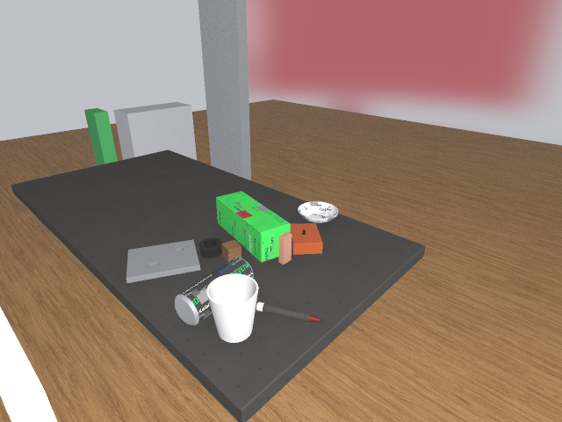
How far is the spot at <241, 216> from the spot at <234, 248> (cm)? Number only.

7

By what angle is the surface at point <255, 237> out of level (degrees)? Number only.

90

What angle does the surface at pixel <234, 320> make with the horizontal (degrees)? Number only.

82

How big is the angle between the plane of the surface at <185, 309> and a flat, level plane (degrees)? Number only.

89

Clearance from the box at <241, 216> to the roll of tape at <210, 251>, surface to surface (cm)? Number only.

4

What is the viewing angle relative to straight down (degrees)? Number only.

64

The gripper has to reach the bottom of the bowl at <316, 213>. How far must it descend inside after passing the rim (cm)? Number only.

2

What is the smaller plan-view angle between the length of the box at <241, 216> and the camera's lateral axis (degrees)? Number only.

56

